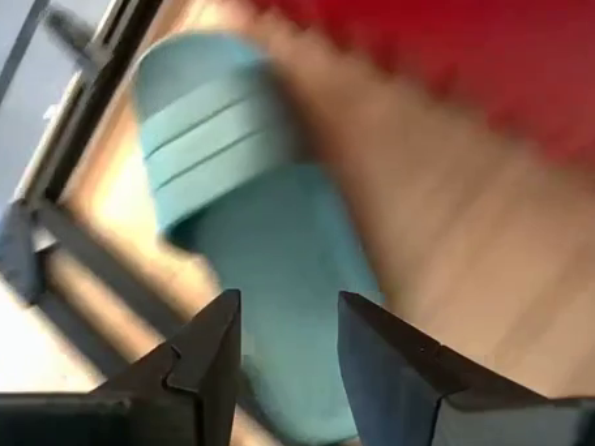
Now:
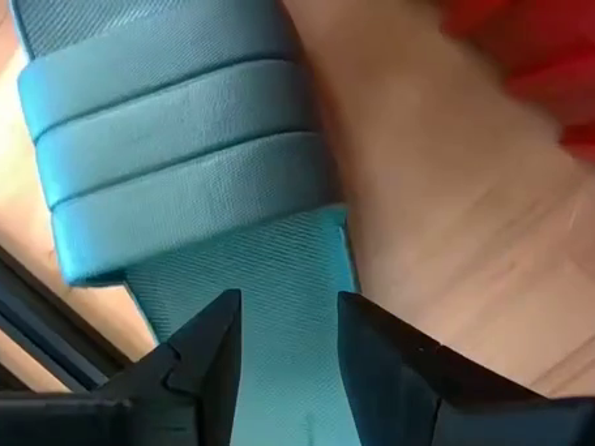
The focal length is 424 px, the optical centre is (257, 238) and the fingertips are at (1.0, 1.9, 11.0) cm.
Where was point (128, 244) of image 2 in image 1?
[191, 199]
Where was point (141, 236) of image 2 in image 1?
[199, 193]
